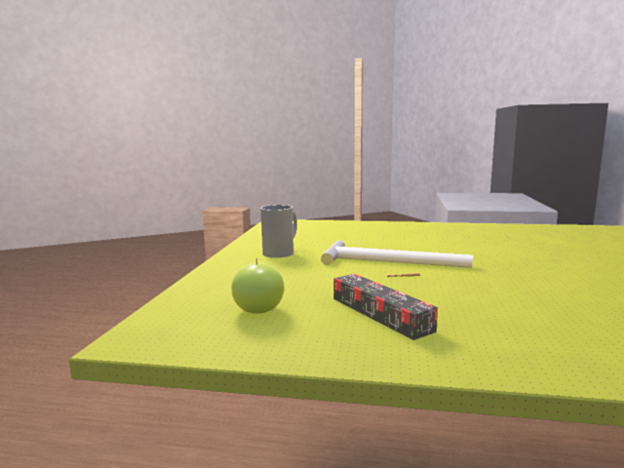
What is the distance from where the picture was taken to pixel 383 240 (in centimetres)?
114.2

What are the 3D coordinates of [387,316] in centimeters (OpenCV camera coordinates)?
(10.6, 11.6, 63.9)

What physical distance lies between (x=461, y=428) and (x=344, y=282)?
977mm

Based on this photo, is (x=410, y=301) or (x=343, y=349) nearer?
(x=343, y=349)

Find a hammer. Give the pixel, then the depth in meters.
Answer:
[394, 256], 0.937 meters

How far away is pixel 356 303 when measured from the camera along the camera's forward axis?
69.8 cm

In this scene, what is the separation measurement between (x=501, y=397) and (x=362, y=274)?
41.9 cm

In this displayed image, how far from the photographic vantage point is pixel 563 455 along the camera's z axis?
1.299 m

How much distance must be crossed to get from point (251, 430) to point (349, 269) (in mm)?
803

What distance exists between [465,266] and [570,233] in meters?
0.468

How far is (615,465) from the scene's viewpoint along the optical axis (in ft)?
4.129

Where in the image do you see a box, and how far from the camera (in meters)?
(386, 305), 0.637 meters

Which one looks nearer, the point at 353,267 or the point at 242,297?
the point at 242,297

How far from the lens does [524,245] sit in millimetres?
1073

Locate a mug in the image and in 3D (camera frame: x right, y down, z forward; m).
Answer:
(278, 230), at (-0.073, -0.007, 0.986)

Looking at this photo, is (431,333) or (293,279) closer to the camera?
(431,333)

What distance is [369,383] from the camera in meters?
0.506

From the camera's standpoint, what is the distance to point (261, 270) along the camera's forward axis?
0.676 meters

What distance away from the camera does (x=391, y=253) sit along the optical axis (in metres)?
0.940

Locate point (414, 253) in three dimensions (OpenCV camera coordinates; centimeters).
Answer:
(21.1, 3.9, 93.0)
